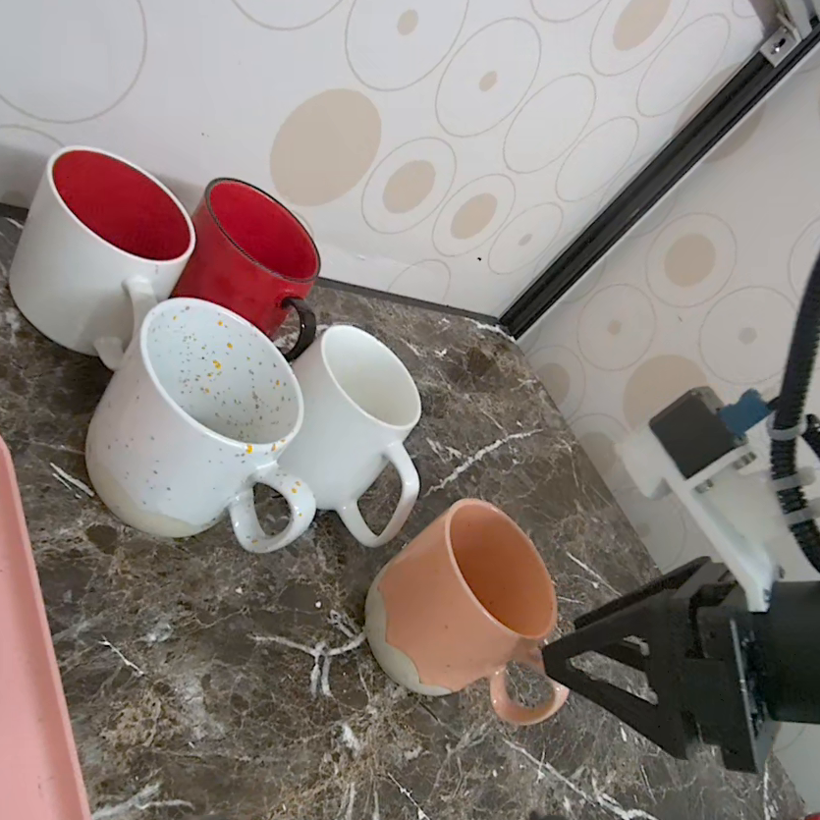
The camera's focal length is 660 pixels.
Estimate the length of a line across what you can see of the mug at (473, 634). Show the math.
Actual size ~ 11.1 cm
Opposite edges: (411, 690), (547, 569)
Apparent size = sqrt((547 - 411)**2 + (690 - 569)**2) = 182 px
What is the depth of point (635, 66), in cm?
64.8
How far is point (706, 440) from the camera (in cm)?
28.9
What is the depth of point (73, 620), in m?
0.31
